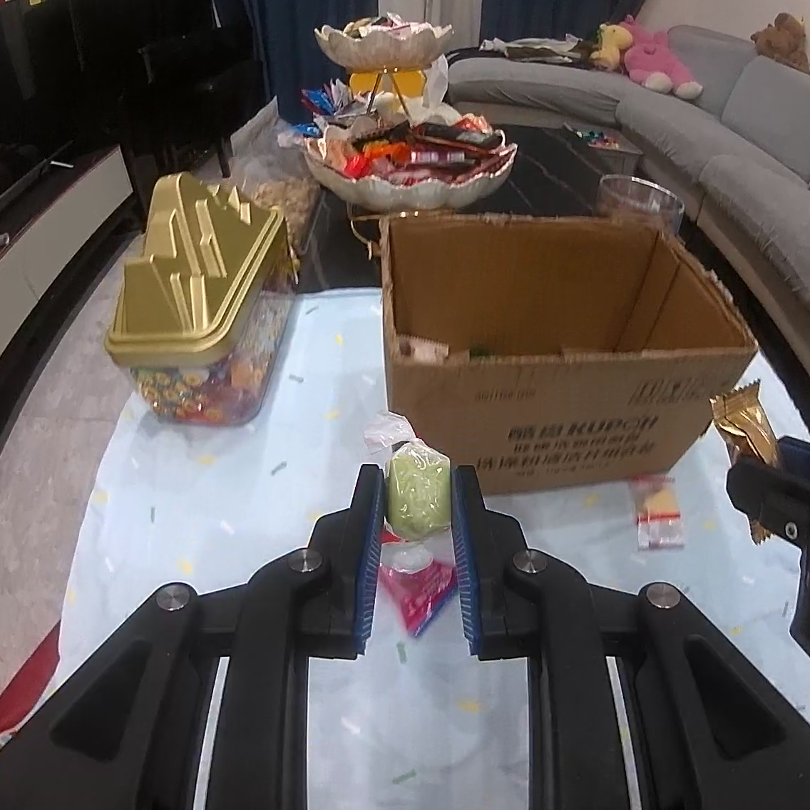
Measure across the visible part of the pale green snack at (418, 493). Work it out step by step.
True span ≈ 2.7 cm
Edges: (418, 441), (418, 539)
Apparent span = 539 - 441 = 98 px
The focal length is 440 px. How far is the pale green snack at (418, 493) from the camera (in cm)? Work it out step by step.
Depth = focal length · true span / apparent span = 440 · 2.7 / 98 = 12.1 cm
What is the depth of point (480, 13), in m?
1.906
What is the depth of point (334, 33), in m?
0.431
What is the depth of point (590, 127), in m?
1.626
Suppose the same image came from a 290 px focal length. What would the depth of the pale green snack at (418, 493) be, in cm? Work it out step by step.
Depth = focal length · true span / apparent span = 290 · 2.7 / 98 = 8.0 cm
